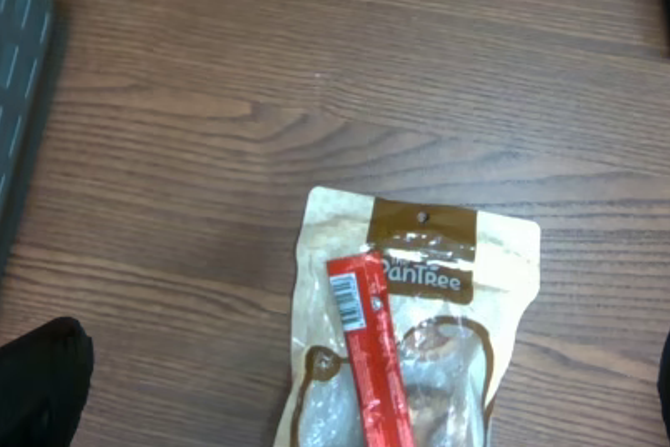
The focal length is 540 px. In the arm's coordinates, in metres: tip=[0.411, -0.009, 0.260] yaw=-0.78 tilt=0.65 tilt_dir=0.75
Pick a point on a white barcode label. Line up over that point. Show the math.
White barcode label: at (342, 282)
Where the gripper would land: (354, 291)
Error right in the picture ≈ -0.008 m
Error up in the picture ≈ 0.005 m
Picture right, in the arm's axes = (cos(yaw), sin(yaw)) = (cos(-0.78), sin(-0.78)) = (0.711, -0.703)
Picture up, in the arm's axes = (-sin(yaw), cos(yaw)) = (0.703, 0.711)
Move = error right × picture right + error up × picture up = -0.008 × (0.711, -0.703) + 0.005 × (0.703, 0.711) = (-0.002, 0.009) m
Goal = tip + move = (0.411, -0.009) + (-0.002, 0.009) = (0.409, 0.000) m
Distance to move = √((-0.002)² + 0.009²) = 0.009 m
Already lined up (within 0.02 m)? 0.009 < 0.02, so yes
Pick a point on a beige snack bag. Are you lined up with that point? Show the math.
Beige snack bag: at (460, 254)
Where the gripper would land: (354, 291)
Error right in the picture ≈ 0.067 m
Error up in the picture ≈ 0.023 m
Picture right, in the arm's axes = (cos(yaw), sin(yaw)) = (cos(-0.78), sin(-0.78)) = (0.711, -0.703)
Picture up, in the arm's axes = (-sin(yaw), cos(yaw)) = (0.703, 0.711)
Move = error right × picture right + error up × picture up = 0.067 × (0.711, -0.703) + 0.023 × (0.703, 0.711) = (0.064, -0.031) m
Goal = tip + move = (0.411, -0.009) + (0.064, -0.031) = (0.475, -0.040) m
Distance to move = √(0.064² + (-0.031)²) = 0.071 m
Lined up (within 0.02 m)? 0.071 ≥ 0.02, so no
